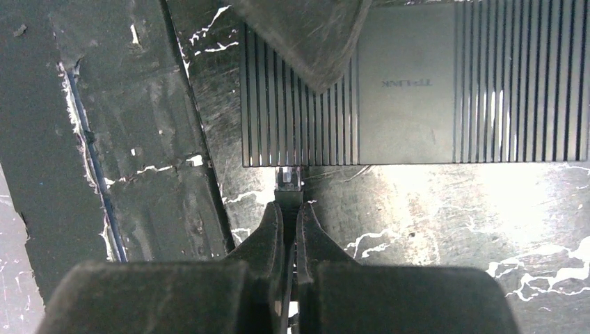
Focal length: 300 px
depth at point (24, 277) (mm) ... 178
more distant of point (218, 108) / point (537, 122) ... point (218, 108)
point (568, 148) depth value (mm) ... 121
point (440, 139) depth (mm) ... 123
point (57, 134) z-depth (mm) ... 168
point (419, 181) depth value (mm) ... 151
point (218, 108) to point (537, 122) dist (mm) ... 144
